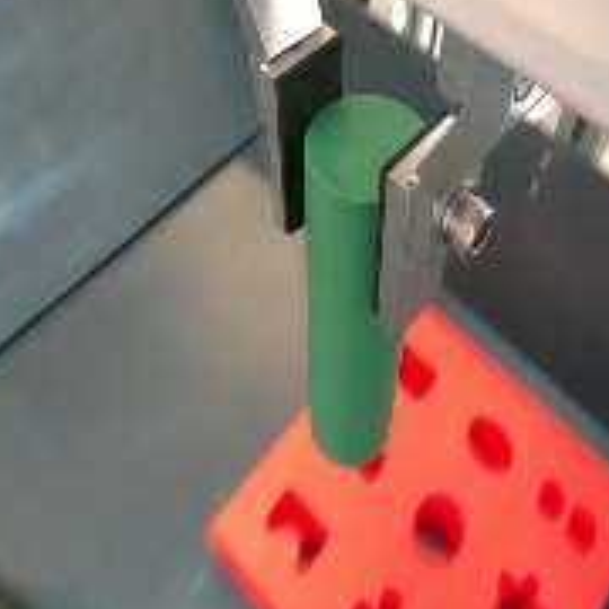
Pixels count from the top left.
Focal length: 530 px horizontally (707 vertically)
point (28, 455) depth value: 0.458 meters.
nearer the camera, point (224, 563) or point (255, 407): Point (224, 563).
viewer distance to point (245, 488): 0.384 meters.
point (228, 184) depth: 0.608 meters.
